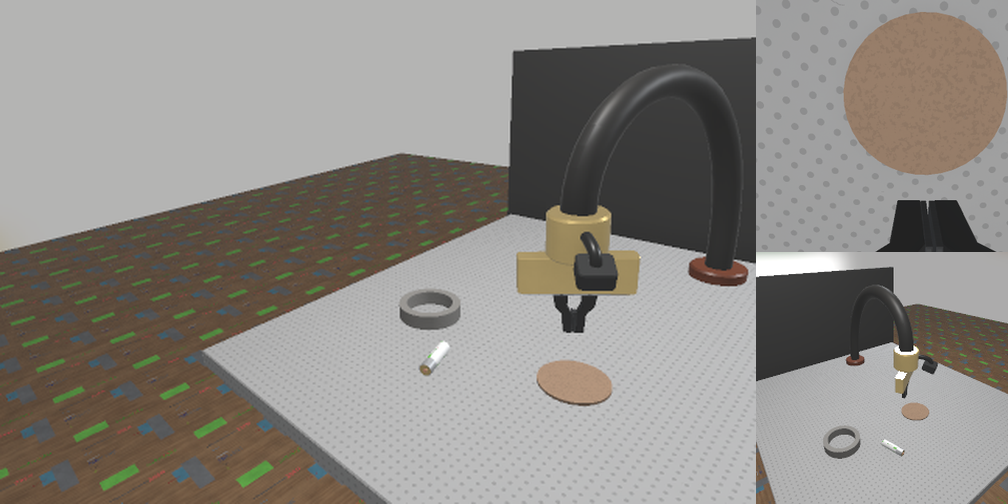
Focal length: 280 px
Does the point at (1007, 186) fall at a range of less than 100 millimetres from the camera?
No
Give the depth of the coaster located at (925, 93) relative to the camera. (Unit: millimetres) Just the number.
155
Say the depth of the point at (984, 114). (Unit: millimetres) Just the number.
154
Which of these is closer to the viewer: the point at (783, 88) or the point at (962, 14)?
point at (962, 14)
